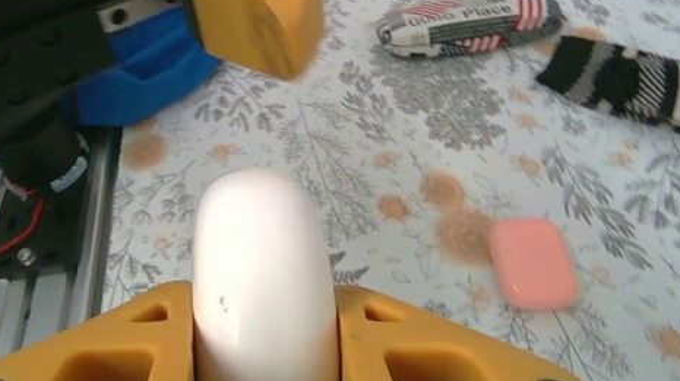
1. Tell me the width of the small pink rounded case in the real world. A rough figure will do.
44 mm
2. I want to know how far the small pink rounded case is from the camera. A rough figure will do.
342 mm
